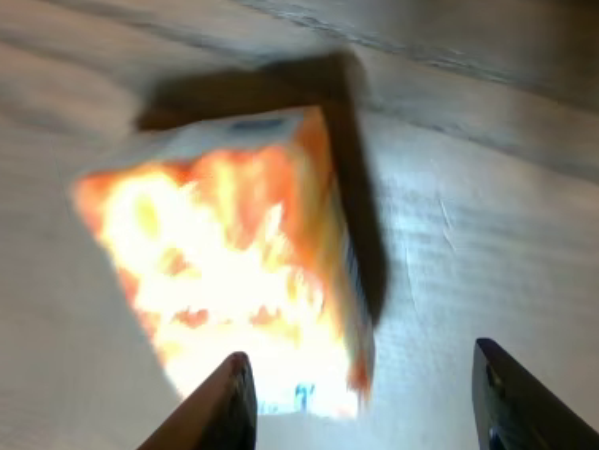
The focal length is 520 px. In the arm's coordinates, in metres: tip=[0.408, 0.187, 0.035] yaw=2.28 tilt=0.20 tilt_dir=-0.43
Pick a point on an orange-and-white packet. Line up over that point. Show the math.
Orange-and-white packet: pixel (207, 204)
Spot straight below the gripper: (381, 251)
Offset right in the picture ≈ -0.032 m
Offset up in the picture ≈ 0.025 m
Picture right, in the arm's axes = (cos(yaw), sin(yaw)) = (cos(2.28), sin(2.28)) = (-0.651, 0.759)
Picture up, in the arm's axes = (-sin(yaw), cos(yaw)) = (-0.759, -0.651)
Move = offset right × picture right + offset up × picture up = -0.032 × (-0.651, 0.759) + 0.025 × (-0.759, -0.651) = (0.002, -0.041) m
Target = tip + move = (0.408, 0.187) + (0.002, -0.041) = (0.410, 0.146) m
Length of the move = √(0.002² + (-0.041)²) = 0.041 m
Lined up before the move (within 0.02 m)? 0.041 ≥ 0.02, so no
